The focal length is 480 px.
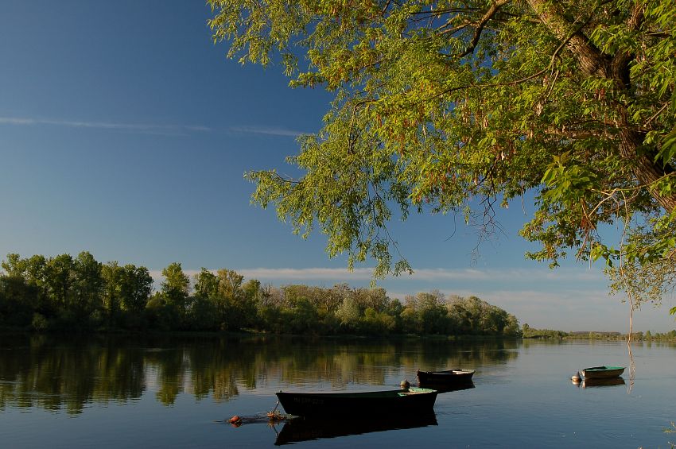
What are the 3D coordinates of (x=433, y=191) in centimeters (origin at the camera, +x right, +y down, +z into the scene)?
(202, -71, 1023)

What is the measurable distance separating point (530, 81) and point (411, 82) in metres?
2.29

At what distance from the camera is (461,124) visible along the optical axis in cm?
905

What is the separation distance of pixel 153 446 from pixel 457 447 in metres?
12.1

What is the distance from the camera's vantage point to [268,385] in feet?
111

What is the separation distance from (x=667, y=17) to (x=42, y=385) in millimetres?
35100

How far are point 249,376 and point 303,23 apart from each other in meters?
31.4

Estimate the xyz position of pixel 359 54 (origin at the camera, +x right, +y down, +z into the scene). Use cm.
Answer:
(50, -389, 1100)

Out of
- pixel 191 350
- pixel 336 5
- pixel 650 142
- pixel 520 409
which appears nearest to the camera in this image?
pixel 650 142

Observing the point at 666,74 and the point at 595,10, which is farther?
the point at 595,10

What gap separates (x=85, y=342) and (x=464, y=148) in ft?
235

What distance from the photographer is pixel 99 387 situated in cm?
3073

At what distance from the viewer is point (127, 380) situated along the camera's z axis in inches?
1332

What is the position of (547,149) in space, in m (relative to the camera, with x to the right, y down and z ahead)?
(4.00, -1.43, 9.19)

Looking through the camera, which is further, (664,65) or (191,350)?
(191,350)

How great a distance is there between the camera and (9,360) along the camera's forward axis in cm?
4084

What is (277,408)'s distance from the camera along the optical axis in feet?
82.6

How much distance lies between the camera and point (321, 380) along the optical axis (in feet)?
122

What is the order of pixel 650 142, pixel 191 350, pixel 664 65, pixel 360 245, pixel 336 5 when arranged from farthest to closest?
pixel 191 350, pixel 360 245, pixel 336 5, pixel 650 142, pixel 664 65

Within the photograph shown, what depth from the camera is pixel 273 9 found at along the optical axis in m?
12.4

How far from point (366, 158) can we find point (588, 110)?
218 inches

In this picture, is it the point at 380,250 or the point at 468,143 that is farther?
the point at 380,250

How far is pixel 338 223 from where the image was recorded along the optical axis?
41.1 feet
